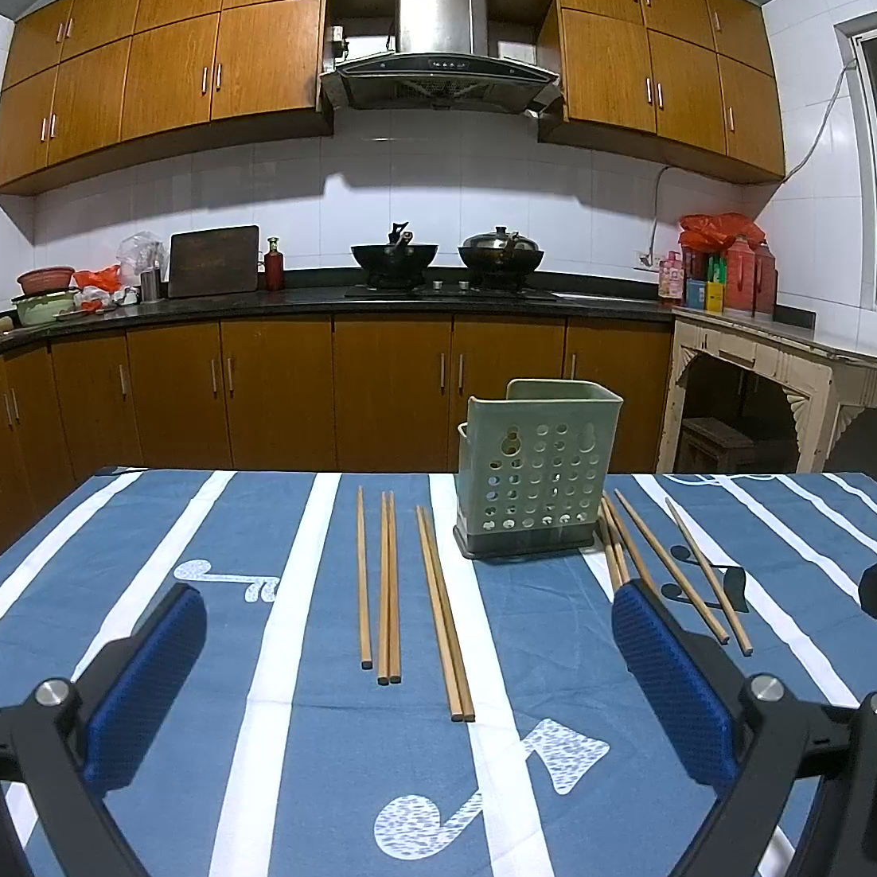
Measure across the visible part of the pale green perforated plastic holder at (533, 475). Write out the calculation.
Real span ~ 15.7 cm
Opposite edges: (536, 553), (540, 378)
Span in pixels = sqrt((540 - 536)**2 + (553 - 378)**2) = 175 px
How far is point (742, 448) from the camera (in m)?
1.195
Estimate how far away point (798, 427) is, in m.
0.872
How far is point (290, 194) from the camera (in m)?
1.825
